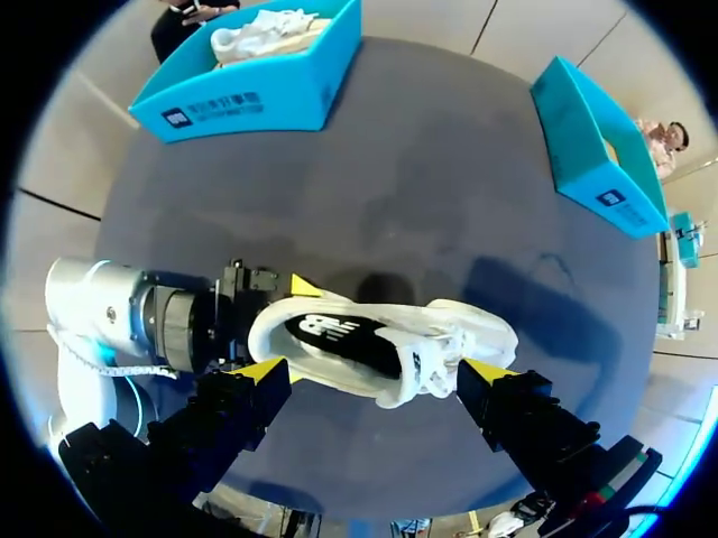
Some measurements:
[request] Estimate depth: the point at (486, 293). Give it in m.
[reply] 0.292m.
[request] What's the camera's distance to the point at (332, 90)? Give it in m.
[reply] 0.276m.
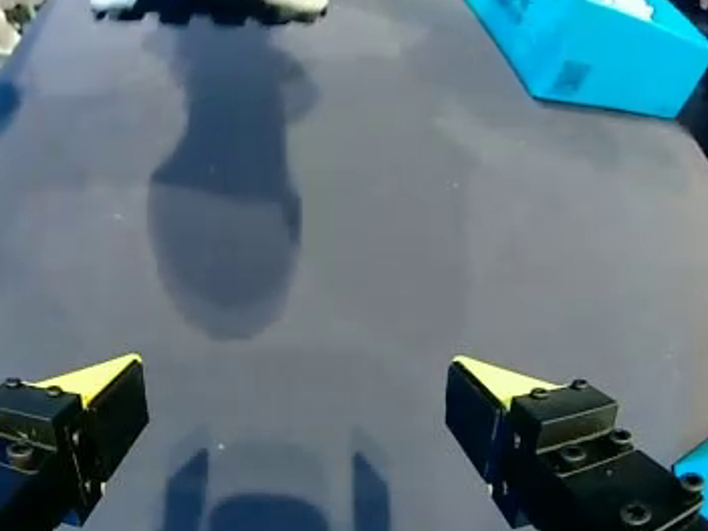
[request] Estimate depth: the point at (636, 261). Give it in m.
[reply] 0.345m.
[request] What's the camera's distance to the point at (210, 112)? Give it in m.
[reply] 0.346m.
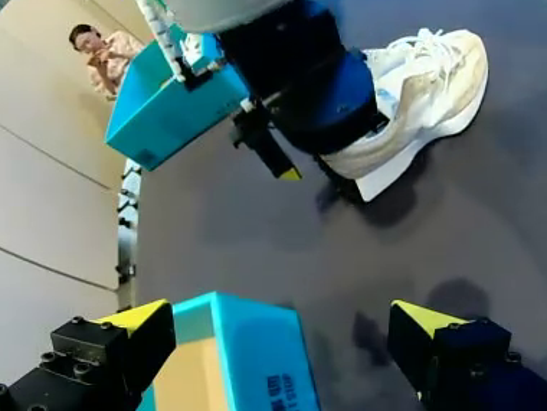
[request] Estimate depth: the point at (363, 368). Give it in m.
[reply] 0.288m.
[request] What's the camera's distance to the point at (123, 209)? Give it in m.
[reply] 2.136m.
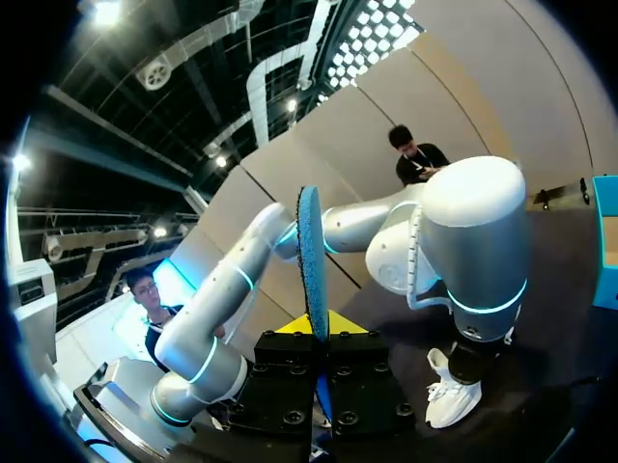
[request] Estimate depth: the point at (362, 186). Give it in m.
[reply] 1.945m.
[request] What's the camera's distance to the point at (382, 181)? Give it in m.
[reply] 1.928m.
